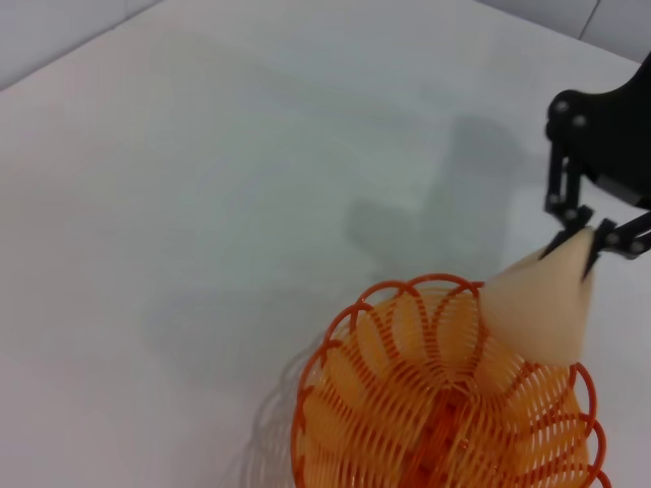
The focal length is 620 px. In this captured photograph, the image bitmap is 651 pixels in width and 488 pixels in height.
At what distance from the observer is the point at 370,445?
289 mm

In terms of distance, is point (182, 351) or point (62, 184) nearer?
point (182, 351)

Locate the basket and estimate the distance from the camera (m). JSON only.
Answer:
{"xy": [447, 397], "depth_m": 0.312}

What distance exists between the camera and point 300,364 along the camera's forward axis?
13.04 inches

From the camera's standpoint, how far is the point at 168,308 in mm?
336

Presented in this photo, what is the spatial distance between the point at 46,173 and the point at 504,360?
290 mm

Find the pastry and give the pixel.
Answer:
(543, 305)

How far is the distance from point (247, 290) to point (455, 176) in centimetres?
21.5

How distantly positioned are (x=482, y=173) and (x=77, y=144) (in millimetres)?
305

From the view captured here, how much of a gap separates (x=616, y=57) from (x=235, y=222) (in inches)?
22.80

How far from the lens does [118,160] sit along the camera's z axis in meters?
0.409

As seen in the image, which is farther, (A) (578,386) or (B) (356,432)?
(A) (578,386)

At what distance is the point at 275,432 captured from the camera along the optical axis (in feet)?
0.982

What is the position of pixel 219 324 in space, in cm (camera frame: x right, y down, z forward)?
(-5.4, 4.3, 33.6)

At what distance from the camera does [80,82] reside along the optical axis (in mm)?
456

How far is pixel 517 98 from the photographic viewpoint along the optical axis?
608 mm

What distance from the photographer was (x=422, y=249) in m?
0.419

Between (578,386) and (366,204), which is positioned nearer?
(578,386)

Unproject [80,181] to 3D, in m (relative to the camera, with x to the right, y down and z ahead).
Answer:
(-0.147, -0.040, 0.387)
